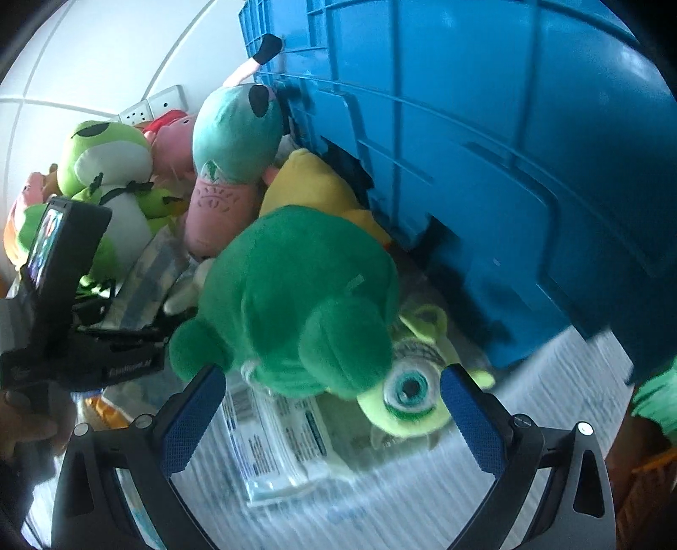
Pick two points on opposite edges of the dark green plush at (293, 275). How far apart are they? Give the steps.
True size: about 10.4 cm
Opposite edges: (273, 392), (306, 207)
Apparent size = sqrt((306 - 273)^2 + (392 - 207)^2) = 188 px
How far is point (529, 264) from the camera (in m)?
0.070
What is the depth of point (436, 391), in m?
0.127
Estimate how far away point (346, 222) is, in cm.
14.0
